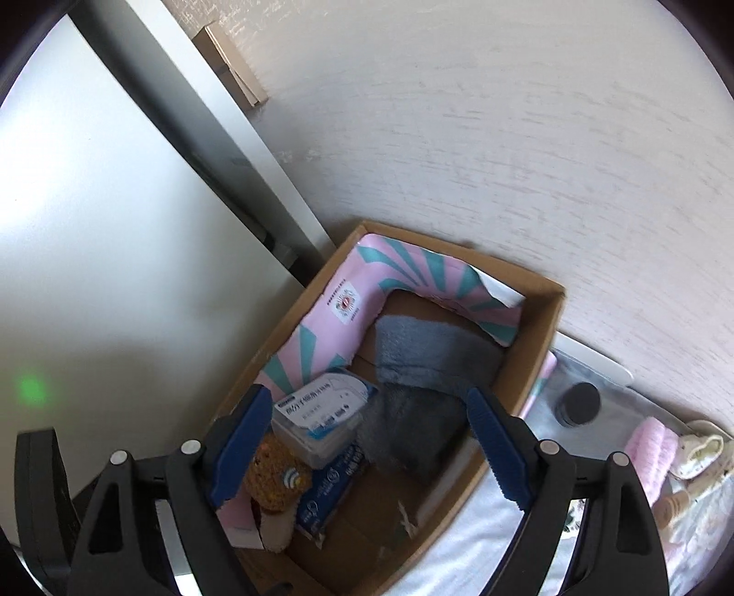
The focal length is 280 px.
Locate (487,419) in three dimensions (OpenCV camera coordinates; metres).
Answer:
(0.043, 0.040, 0.087)

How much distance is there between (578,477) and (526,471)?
0.056 ft

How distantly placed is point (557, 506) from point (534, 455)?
0.021 metres

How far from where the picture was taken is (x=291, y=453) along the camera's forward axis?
0.218 meters

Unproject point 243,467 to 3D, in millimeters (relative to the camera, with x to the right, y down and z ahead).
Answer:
(-39, 52, 74)

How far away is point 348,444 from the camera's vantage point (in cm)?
22.3

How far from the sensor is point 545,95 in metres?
0.104

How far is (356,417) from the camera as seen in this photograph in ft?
0.755

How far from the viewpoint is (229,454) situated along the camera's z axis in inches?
2.66

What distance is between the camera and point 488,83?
11.9 centimetres

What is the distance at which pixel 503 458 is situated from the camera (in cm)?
7.2

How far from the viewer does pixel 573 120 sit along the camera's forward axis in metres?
0.104

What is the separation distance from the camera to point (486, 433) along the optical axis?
0.085 m

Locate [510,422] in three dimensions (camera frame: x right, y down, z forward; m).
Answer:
(0.048, 0.038, 0.079)
